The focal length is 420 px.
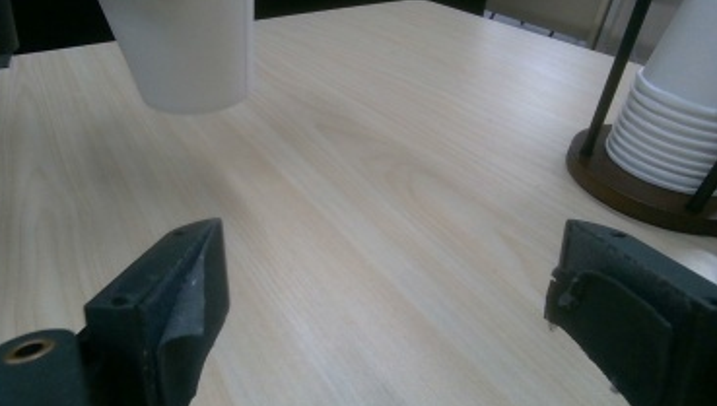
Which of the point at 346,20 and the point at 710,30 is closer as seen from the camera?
the point at 710,30

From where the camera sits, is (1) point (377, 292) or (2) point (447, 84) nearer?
(1) point (377, 292)

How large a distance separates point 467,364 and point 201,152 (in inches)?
8.02

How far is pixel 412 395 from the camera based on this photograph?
0.149 metres

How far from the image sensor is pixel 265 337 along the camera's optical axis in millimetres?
165

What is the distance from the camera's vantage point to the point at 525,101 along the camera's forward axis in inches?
13.98

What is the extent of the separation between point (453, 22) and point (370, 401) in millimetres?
513

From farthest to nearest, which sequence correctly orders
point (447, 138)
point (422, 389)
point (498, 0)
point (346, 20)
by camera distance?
point (498, 0), point (346, 20), point (447, 138), point (422, 389)

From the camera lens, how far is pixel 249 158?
10.54 inches

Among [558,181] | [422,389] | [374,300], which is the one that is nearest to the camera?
[422,389]

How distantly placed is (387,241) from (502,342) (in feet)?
0.233

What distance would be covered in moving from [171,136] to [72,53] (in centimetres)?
21.3

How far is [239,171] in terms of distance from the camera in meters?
0.254

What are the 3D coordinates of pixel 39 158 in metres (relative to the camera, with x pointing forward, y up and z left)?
(0.257, 0.028, 0.198)

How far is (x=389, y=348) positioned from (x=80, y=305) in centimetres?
12.9

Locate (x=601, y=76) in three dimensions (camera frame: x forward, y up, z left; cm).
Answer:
(41.2, 12.2, -23.4)

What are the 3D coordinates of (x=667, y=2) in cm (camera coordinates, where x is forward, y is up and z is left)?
(132.3, 61.6, -95.0)

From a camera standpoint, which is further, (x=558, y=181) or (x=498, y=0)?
(x=498, y=0)

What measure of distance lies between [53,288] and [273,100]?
20.8cm

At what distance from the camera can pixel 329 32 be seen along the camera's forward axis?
19.18 inches

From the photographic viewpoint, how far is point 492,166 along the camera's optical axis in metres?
0.272

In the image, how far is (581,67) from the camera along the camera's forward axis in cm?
43.0

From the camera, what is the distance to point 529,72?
16.18 inches
